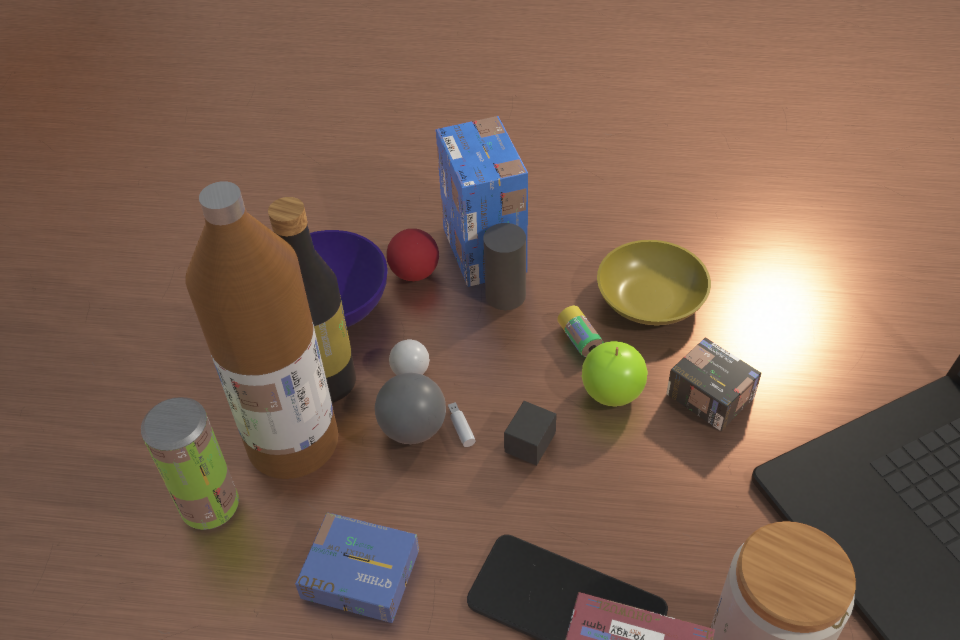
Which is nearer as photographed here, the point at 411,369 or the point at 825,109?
the point at 411,369

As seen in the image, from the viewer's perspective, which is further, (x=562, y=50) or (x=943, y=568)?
(x=562, y=50)

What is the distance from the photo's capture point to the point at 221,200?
28.76 inches

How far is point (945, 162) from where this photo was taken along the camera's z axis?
1203 millimetres

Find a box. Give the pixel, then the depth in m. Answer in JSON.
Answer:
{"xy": [713, 383], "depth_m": 0.947}

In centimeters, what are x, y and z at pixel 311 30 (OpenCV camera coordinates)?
(-23.8, -41.0, 143.1)

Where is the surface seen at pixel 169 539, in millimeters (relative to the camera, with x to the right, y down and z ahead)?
(-276, 195, 901)

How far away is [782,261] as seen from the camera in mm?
1104

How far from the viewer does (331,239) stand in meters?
1.09

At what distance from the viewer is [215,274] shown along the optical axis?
2.479 feet

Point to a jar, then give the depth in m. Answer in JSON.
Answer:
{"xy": [786, 587], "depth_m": 0.699}

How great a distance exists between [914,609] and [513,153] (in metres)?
0.55

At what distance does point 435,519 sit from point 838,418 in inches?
15.57

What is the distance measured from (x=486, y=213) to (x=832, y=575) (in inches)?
19.24

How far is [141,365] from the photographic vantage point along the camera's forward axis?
1034 mm

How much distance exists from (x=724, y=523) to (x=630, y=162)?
0.49 meters

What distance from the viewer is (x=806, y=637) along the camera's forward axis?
0.69 meters

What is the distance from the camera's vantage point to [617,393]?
3.103 ft
